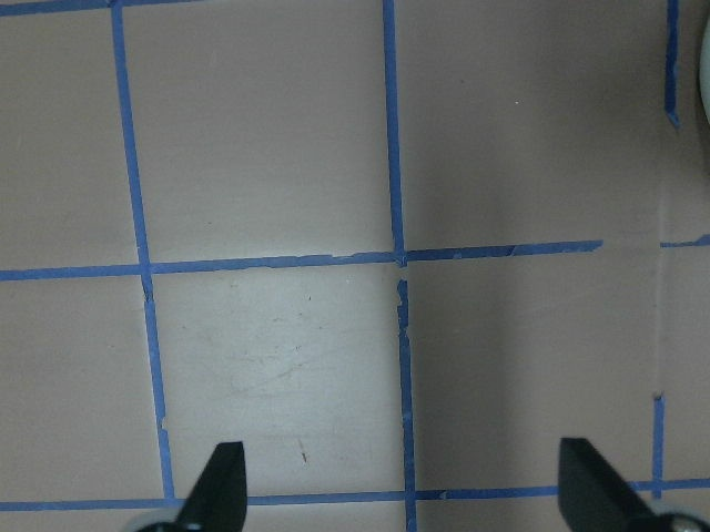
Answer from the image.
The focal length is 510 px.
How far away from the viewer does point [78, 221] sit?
I'd say 18.9 inches.

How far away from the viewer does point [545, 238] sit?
I'd say 18.5 inches.

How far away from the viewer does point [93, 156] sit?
I'd say 18.5 inches.

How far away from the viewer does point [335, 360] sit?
I'd say 19.4 inches.

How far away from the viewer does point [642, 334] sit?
I'd say 18.9 inches.

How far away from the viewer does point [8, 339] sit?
I'd say 19.6 inches.

